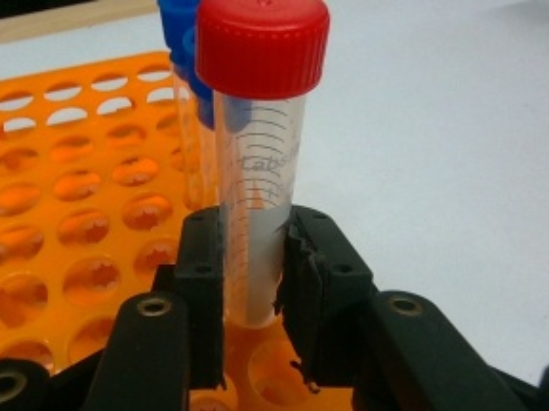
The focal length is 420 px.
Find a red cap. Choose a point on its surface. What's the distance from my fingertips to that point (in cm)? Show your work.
Where the fingertips would meet: pixel (250, 256), depth ≈ 11.4 cm
Red cap: pixel (262, 37), depth ≈ 5.8 cm
Forward = object depth - fingertip depth = 5.8 - 11.4 = -5.6 cm
Right of the fingertips ≈ -0.3 cm
Down from the fingertips ≈ -3.4 cm
Distance = √(forward² + right² + down²) = √((-5.6)² + (-0.3)² + (-3.4)²) = 6.6 cm
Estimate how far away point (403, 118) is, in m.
0.25
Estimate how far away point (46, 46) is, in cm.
32.1
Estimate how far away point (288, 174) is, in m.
0.07
